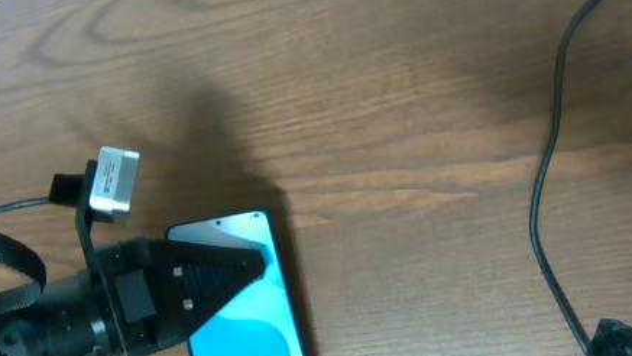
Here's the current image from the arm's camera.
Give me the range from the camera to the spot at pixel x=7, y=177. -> Approximately 51.9 cm.
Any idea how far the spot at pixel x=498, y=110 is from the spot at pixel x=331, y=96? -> About 12.8 cm, straight-line.
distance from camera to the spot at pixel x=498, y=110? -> Close to 32.4 cm.
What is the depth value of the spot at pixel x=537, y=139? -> Roughly 31.0 cm from the viewpoint.
